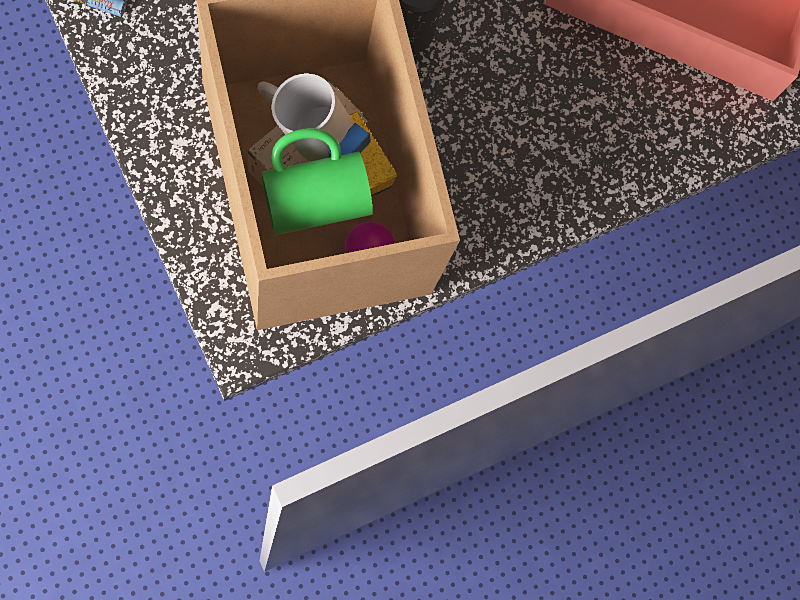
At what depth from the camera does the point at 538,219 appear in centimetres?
159.4

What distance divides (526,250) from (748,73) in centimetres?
34.2

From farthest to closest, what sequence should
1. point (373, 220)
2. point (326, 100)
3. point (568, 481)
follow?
point (568, 481) → point (373, 220) → point (326, 100)

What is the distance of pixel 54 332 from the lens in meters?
2.38

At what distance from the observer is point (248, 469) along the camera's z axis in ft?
7.75

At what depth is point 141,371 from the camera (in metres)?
2.38

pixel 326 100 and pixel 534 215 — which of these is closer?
pixel 326 100

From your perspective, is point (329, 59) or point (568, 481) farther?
point (568, 481)

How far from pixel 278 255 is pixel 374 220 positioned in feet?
0.38

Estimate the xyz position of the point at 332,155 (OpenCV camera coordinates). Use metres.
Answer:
(-0.068, -0.145, 1.381)

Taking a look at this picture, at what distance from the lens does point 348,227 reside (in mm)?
1564

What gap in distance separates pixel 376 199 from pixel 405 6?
0.22m

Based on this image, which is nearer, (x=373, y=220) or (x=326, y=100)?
(x=326, y=100)

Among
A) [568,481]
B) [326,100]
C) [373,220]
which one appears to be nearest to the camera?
[326,100]

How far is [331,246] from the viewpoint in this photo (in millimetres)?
1556

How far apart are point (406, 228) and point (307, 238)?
113 millimetres

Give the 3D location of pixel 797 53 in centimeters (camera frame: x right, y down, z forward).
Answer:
(46.3, -28.7, 160.5)

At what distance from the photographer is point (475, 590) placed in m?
2.36

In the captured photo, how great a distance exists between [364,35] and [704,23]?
1.416ft

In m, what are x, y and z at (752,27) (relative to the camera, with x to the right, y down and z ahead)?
(0.430, -0.332, 1.680)

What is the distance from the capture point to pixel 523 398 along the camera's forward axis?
124.5 centimetres

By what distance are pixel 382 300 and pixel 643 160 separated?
0.36 metres

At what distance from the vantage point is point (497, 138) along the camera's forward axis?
5.290 feet
